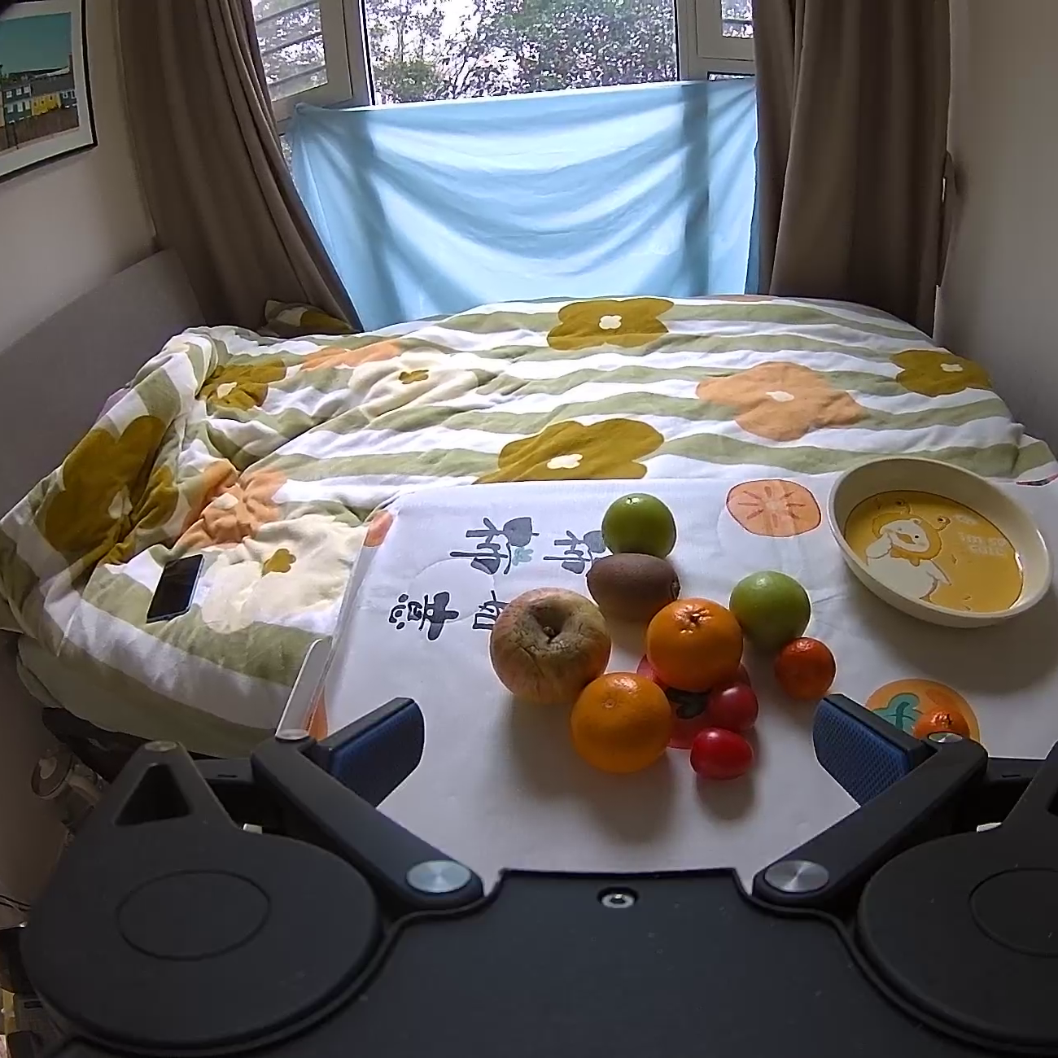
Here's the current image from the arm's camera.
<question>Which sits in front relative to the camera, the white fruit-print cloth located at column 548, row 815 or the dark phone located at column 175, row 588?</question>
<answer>The white fruit-print cloth is closer.</answer>
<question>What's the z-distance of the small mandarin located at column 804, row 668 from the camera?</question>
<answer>Roughly 35.9 cm.</answer>
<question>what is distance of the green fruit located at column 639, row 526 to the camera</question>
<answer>44.6 cm from the camera.</answer>
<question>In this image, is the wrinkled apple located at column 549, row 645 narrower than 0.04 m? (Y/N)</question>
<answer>N.</answer>
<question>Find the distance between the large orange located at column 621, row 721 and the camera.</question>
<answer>Roughly 32.2 cm from the viewpoint.</answer>
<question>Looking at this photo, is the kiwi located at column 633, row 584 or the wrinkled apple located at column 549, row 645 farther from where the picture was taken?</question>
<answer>The kiwi, it's more distant.</answer>
